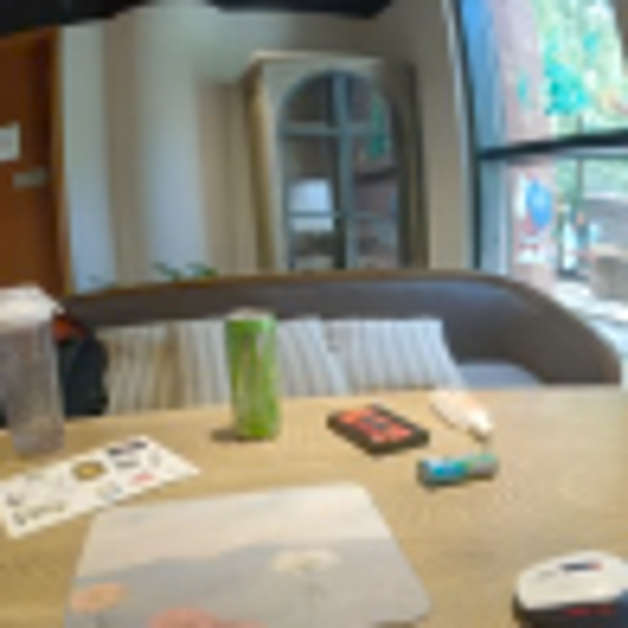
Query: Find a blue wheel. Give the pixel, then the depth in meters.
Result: I can't see the blue wheel here.
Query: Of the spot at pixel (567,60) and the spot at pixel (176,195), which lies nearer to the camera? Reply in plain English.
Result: The spot at pixel (567,60), it seems.
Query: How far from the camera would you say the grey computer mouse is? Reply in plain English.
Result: It's roughly 0.30 metres from the lens.
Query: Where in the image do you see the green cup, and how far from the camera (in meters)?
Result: (253,374), 0.65 metres
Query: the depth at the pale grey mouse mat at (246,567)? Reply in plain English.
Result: It's about 0.39 metres away.
